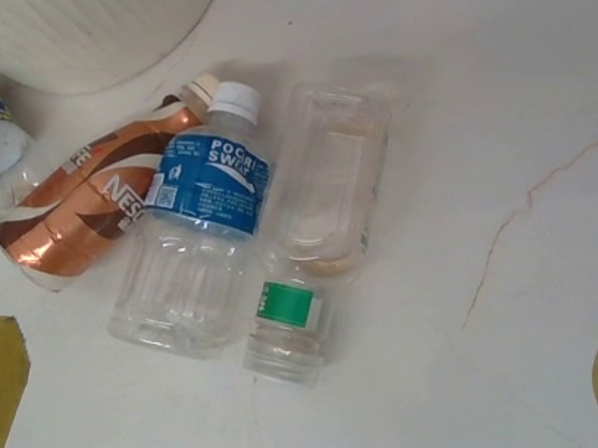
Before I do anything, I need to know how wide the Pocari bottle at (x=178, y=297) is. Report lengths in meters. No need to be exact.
0.06m.

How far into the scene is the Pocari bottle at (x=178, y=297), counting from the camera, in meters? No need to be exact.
0.31m.

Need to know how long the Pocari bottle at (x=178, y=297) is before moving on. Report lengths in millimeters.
154mm.

